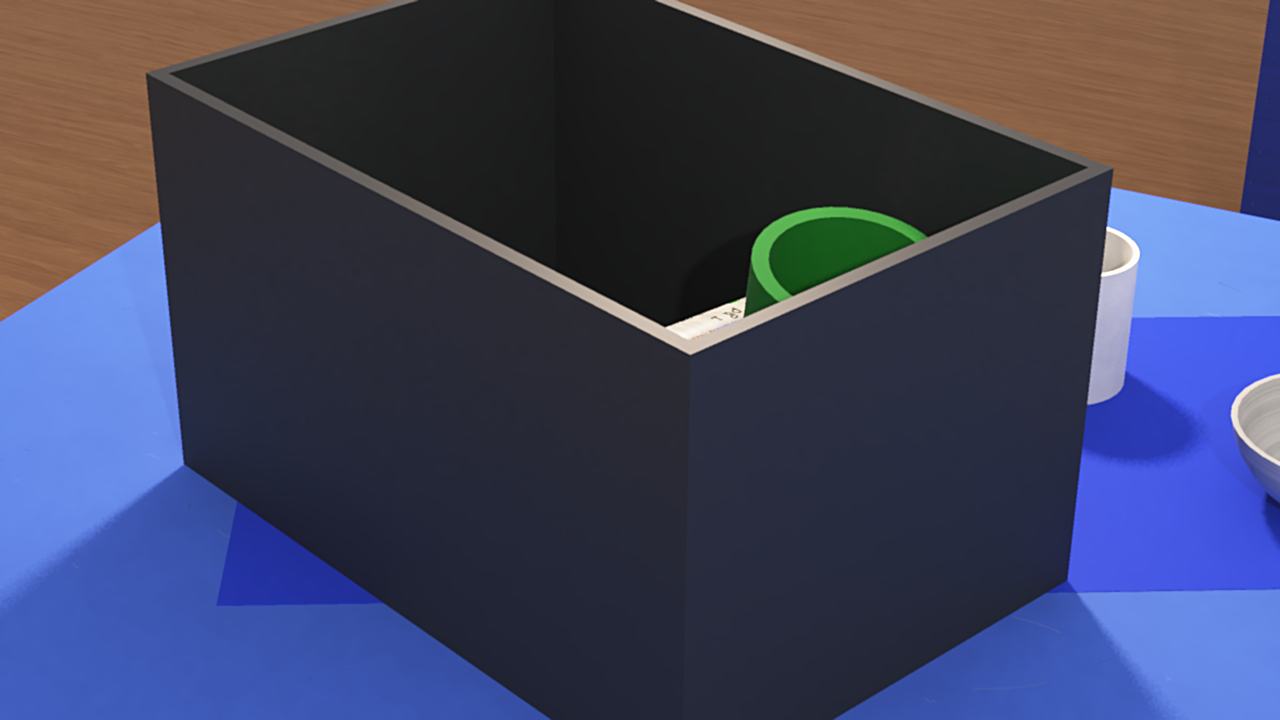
In terms of distance to the camera, which is greater: pixel (154,122) or pixel (1088,62)?
pixel (1088,62)
From where the camera sits, does pixel (181,52) lie nearer than pixel (819,529)? (yes/no)
no
What is the depth value of pixel (645,195)?
approx. 1.31 m
Between pixel (1088,62) and pixel (645,195), how far is it?
approx. 2.69 m
What's the distance to pixel (577,338) from the camera position?
approx. 0.97 m
At what distance from the camera does pixel (162,375) appear?
approx. 1.35 m
Taking depth into account, what's the distance between pixel (154,122) and pixel (577,338)?
approx. 0.31 m
Measure pixel (819,529) to pixel (181,52), straight line.
approx. 3.03 m
